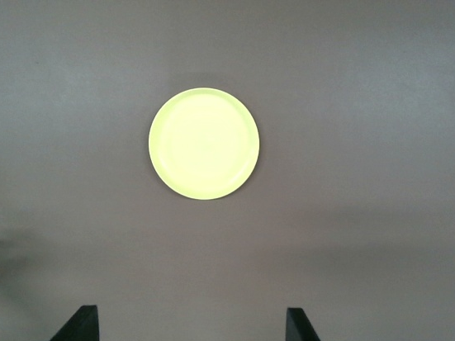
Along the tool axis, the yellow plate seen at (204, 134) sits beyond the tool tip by thirty-nine centimetres.
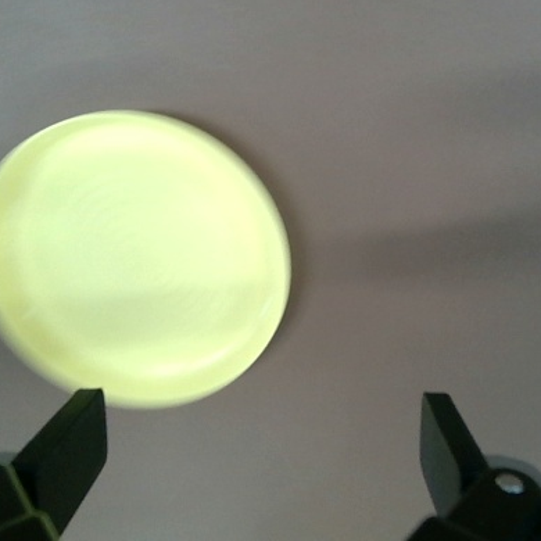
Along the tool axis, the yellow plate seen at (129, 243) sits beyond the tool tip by sixteen centimetres.
